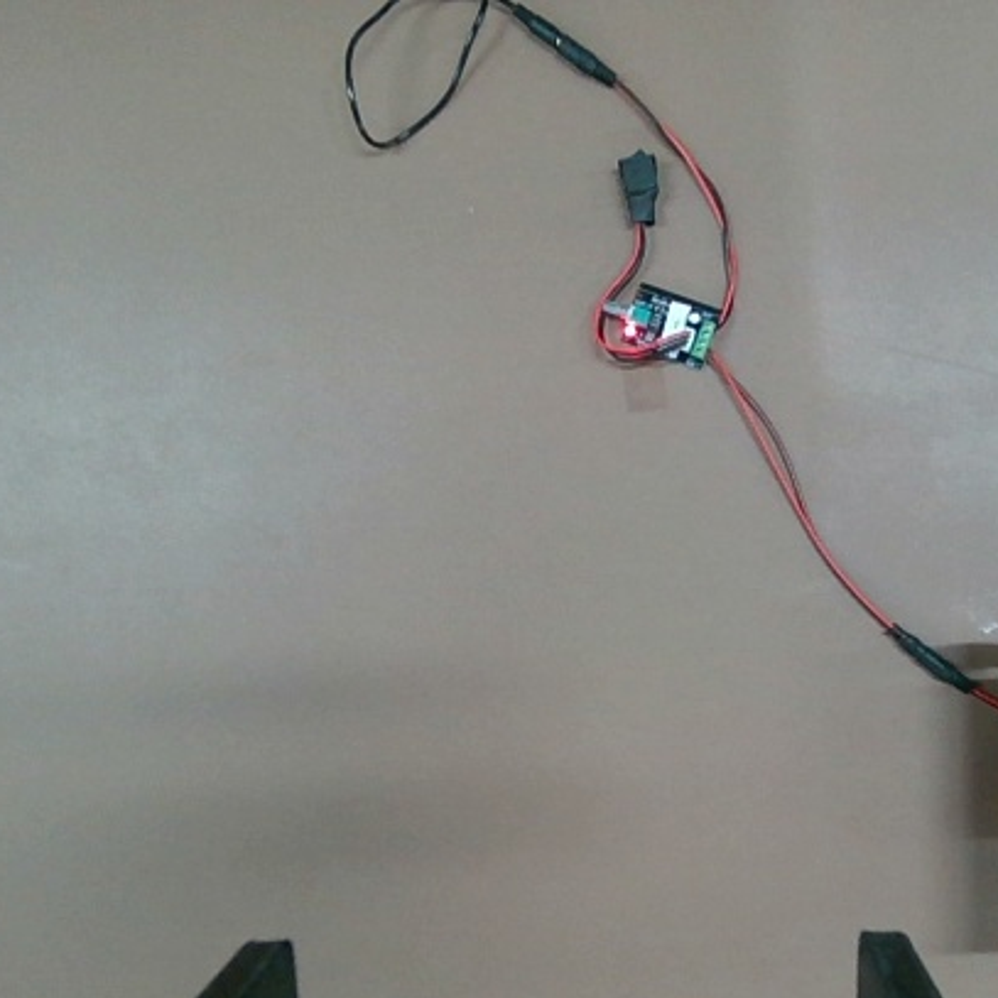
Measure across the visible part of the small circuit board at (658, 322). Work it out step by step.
Real size ~ 5.1 cm
Opposite edges: (626, 311), (712, 340)
Apparent size = sqrt((712 - 626)**2 + (340 - 311)**2) = 91 px
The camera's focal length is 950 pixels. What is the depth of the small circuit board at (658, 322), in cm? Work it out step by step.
Distance = focal length * real size / apparent size = 950 * 5.1 / 91 = 53.2 cm
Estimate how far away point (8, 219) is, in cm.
54.8
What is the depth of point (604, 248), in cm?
54.1
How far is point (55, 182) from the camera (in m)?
0.546
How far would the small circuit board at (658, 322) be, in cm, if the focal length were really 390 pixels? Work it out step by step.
Distance = focal length * real size / apparent size = 390 * 5.1 / 91 = 21.9 cm
